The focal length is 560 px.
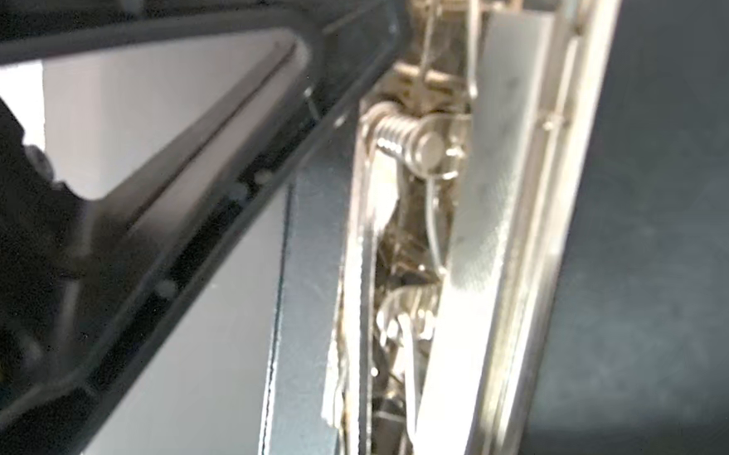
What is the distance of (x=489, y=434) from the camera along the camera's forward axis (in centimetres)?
7.6

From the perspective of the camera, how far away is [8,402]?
0.208 ft

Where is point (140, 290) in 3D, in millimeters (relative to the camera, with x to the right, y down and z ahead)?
(-29, 8, 72)

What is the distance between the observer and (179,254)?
7.3 cm

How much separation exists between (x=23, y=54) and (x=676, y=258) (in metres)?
0.066

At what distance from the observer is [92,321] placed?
0.072 metres

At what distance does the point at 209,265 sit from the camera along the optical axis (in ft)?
0.234

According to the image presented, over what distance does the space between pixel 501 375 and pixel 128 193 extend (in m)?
0.059

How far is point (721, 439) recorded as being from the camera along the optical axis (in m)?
0.059

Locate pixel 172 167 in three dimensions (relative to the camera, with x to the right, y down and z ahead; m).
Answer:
(-0.027, -0.008, 0.077)

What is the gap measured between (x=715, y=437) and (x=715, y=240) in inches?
0.76

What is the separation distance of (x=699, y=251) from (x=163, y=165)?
0.068 metres

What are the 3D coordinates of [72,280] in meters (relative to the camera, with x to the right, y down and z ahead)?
(-0.041, 0.007, 0.077)

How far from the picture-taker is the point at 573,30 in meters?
0.061

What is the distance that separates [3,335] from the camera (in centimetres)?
6.4

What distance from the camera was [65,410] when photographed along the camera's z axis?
2.70 inches
